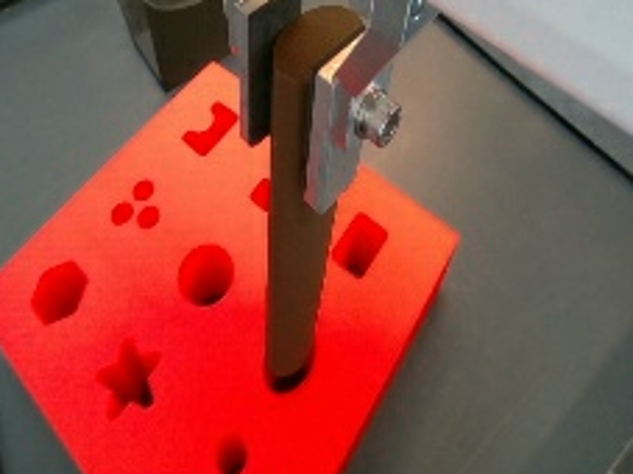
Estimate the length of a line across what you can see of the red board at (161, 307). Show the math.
Real size ≈ 23.2 cm
Opposite edges: (44, 226), (354, 440)
Size in the image = √((354 - 44)² + (440 - 226)²) = 377 px
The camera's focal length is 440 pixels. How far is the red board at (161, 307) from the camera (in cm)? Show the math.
Depth = focal length · real size / size in the image = 440 · 23.2 / 377 = 27.1 cm
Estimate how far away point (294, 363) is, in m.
0.233
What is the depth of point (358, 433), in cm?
23.9
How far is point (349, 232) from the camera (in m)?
0.299
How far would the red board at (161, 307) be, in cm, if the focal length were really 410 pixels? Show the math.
Depth = focal length · real size / size in the image = 410 · 23.2 / 377 = 25.2 cm
